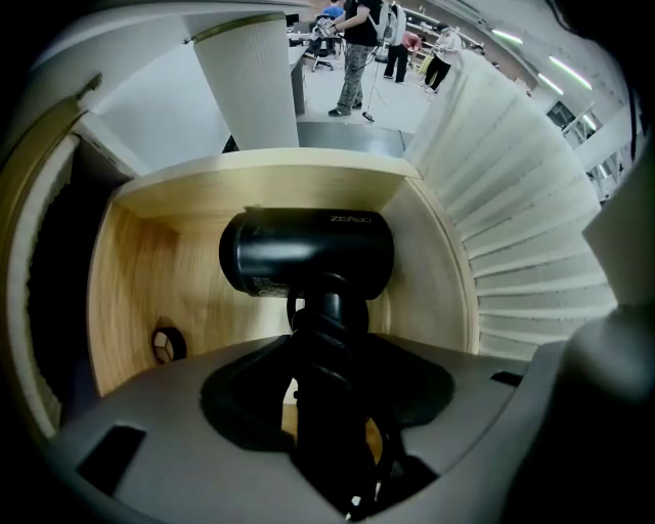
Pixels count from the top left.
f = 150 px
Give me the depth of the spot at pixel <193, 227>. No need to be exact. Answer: 6 in.
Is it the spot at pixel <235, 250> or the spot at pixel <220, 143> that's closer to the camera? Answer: The spot at pixel <235, 250>.
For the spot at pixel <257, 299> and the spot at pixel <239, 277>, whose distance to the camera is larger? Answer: The spot at pixel <257, 299>.
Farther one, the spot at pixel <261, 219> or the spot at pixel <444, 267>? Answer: The spot at pixel <261, 219>.
